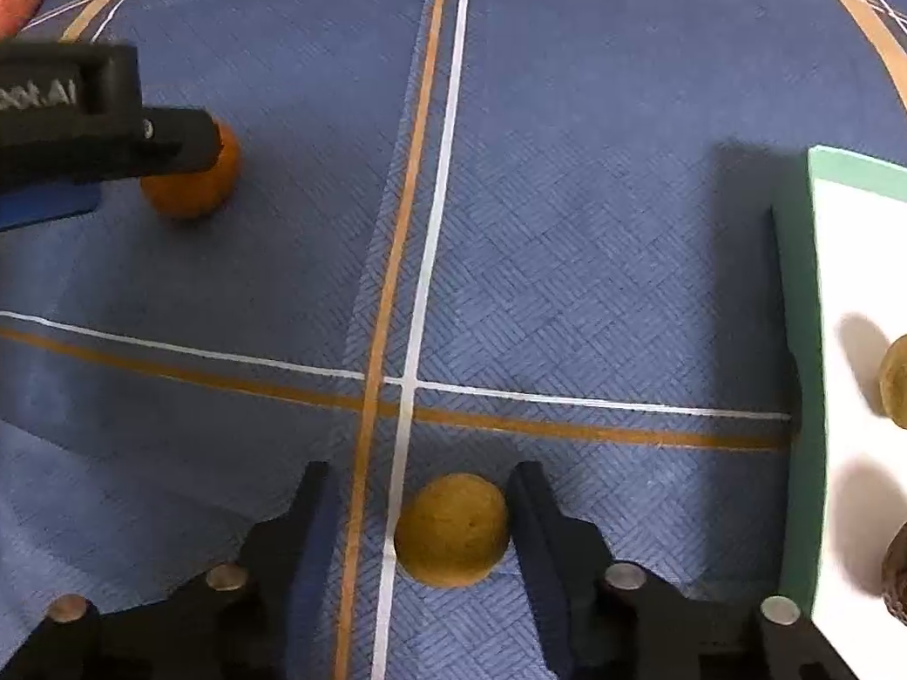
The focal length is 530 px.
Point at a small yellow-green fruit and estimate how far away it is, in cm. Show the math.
Position in the image: (452, 529)
Edge pixels: (395, 530), (507, 530)
Size in the image = 507 - 395 = 112 px
Real size ≈ 2.4 cm
Distance from the camera = focal length · real size / size in the image = 530 · 2.4 / 112 = 11.4 cm
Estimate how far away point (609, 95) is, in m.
0.158
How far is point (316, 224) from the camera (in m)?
0.158
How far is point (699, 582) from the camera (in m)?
0.110
